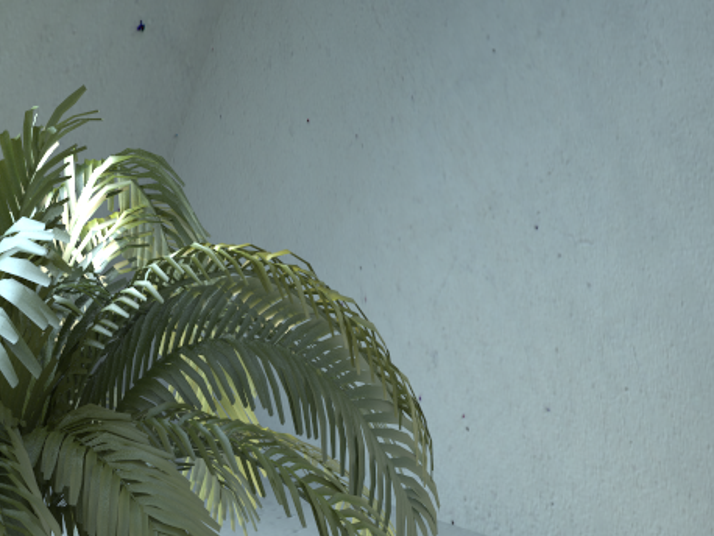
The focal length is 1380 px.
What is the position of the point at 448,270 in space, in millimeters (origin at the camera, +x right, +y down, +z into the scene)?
(158, 3, 2446)

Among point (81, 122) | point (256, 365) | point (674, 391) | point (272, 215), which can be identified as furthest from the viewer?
point (272, 215)

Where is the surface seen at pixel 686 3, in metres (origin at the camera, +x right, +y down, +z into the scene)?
(0.47, -0.38, 2.00)

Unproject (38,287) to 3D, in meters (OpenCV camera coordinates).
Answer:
(-0.38, 0.02, 1.62)

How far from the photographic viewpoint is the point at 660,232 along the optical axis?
2.11 m

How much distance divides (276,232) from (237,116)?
0.25 meters

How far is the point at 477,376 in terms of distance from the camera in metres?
2.44

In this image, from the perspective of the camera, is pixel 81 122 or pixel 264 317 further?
pixel 264 317

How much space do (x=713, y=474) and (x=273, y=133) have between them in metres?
1.08

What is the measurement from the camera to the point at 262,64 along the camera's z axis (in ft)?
8.89

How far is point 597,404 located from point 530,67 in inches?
21.5

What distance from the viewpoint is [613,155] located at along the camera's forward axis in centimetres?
214

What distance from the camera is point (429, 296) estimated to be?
2.49m

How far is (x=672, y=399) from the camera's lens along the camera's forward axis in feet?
7.06

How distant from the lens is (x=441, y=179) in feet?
7.92

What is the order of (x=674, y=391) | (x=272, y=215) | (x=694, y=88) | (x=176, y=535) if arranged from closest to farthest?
(x=176, y=535), (x=694, y=88), (x=674, y=391), (x=272, y=215)

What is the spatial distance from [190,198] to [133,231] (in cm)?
108

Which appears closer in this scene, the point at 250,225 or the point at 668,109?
the point at 668,109

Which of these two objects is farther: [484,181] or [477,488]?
[477,488]

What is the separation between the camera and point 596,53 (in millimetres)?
2129

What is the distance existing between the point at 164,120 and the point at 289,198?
0.36m

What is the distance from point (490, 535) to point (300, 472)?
0.51 meters

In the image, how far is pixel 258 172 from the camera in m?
2.79
